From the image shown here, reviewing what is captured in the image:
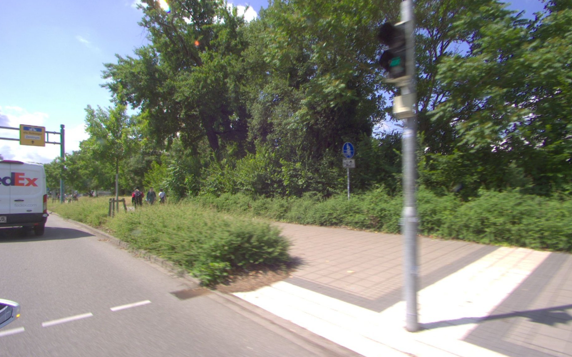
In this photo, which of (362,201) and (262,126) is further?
(262,126)

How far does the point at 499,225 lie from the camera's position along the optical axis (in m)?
7.13

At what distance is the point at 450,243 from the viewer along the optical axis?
7.68 metres

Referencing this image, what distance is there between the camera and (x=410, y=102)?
3.21 m

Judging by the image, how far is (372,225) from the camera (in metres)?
10.1

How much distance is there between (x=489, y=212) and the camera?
7.72m

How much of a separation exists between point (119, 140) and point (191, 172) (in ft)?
32.9

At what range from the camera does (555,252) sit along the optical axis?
254 inches

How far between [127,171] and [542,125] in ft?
157

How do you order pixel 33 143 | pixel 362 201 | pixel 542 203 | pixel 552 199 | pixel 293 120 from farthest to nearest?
pixel 33 143 > pixel 293 120 > pixel 362 201 > pixel 552 199 > pixel 542 203

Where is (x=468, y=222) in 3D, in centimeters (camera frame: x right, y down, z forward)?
(471, 110, 778)

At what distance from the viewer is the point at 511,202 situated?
7426 mm

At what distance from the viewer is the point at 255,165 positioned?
52.5ft

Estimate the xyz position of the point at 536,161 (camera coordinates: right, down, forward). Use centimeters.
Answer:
(663, -44, 799)

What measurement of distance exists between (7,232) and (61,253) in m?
6.18

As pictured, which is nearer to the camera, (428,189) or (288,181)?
(428,189)

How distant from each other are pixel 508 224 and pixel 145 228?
8.61 meters

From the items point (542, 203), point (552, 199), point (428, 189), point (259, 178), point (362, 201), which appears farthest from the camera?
point (259, 178)

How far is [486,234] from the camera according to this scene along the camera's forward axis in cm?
758

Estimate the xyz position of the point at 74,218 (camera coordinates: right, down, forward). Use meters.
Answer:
(-11.58, 2.09, 16.76)

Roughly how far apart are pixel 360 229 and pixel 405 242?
8.41ft

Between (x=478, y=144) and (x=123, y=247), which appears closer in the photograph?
(x=478, y=144)

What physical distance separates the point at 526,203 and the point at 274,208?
9264 mm
